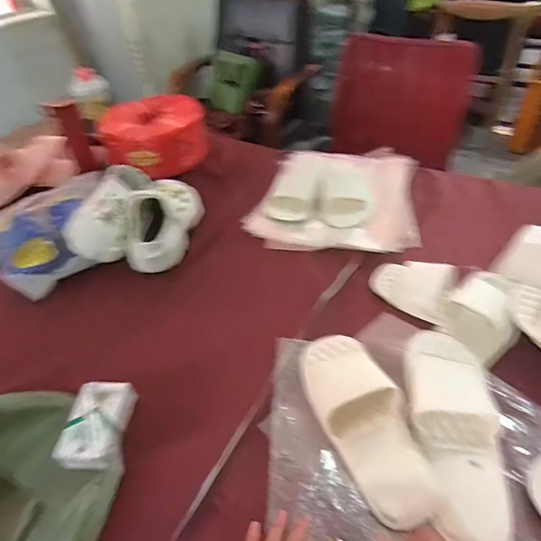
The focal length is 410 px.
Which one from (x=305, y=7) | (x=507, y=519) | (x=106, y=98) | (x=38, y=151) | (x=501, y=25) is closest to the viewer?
(x=507, y=519)

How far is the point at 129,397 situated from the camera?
1.946 feet

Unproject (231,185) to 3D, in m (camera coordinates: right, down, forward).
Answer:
(-0.103, -0.221, 1.076)

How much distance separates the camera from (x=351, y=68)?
1.982 metres

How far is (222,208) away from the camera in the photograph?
3.292ft

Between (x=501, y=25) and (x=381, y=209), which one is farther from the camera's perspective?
(x=501, y=25)

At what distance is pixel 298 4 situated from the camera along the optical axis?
5.544 ft

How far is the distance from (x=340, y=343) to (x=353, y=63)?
1760mm

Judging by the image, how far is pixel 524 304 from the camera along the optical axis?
24.09 inches

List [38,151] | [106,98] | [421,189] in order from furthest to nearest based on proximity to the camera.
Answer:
[106,98], [38,151], [421,189]

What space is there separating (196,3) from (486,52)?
54.66 inches

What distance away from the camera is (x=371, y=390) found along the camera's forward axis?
556 mm

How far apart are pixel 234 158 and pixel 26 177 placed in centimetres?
53.0

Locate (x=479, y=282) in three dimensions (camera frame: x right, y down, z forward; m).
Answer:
(0.343, 0.020, 0.678)

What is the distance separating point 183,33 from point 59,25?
520 millimetres

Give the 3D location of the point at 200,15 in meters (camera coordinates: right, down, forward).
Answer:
(-0.325, -1.187, 1.917)

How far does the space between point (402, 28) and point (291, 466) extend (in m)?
2.365

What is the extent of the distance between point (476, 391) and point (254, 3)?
171.1 cm

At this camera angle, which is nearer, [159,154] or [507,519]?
[507,519]

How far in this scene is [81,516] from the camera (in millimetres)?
485

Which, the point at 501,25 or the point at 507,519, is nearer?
the point at 507,519

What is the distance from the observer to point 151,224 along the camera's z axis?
842mm

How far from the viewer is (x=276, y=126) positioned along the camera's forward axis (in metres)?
1.644
